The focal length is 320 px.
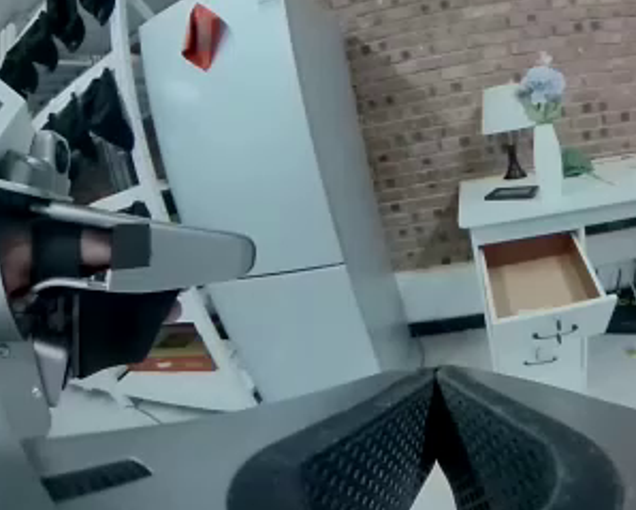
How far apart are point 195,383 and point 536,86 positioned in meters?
1.608

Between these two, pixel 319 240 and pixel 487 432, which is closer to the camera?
pixel 487 432

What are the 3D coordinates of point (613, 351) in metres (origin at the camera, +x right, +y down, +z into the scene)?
(1.108, 0.442, 0.915)

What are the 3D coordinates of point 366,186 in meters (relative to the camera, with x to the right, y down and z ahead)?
(0.179, -0.265, 1.256)

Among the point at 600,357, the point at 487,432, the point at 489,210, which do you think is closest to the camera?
the point at 487,432

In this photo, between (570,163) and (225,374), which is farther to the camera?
(225,374)

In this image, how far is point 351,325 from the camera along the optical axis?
3.304 feet

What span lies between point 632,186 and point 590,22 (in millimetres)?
815

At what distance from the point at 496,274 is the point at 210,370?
3.678 feet

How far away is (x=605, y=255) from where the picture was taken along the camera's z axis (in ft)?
3.290

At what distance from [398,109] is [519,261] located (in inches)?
31.90

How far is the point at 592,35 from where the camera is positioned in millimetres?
790

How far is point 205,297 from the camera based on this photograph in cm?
121.0

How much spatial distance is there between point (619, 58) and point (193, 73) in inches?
62.56

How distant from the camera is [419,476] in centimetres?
9.7

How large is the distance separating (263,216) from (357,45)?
2.797 ft

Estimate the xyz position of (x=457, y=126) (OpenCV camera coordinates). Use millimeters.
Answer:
(549, -530, 1179)

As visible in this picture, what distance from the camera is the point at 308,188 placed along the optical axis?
881 millimetres

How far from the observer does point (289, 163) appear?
2.865ft

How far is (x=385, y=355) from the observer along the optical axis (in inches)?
44.90

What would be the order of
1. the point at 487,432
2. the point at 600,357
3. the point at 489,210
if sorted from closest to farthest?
the point at 487,432 → the point at 489,210 → the point at 600,357

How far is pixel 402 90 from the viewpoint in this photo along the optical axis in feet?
3.989
